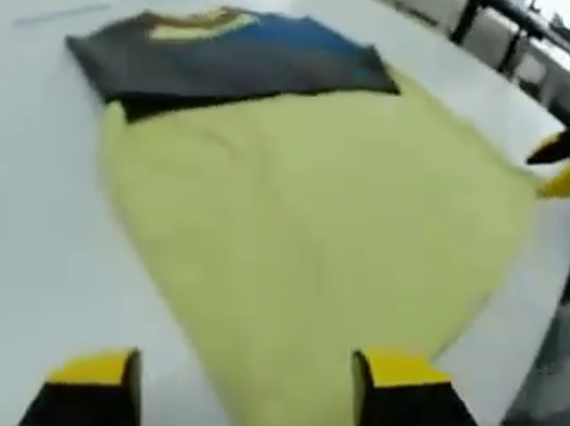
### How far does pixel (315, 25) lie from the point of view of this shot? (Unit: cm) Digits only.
43.3

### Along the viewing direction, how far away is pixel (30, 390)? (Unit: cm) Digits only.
10.5

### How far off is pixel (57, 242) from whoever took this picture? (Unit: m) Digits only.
0.152

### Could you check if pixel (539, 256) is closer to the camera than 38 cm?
yes

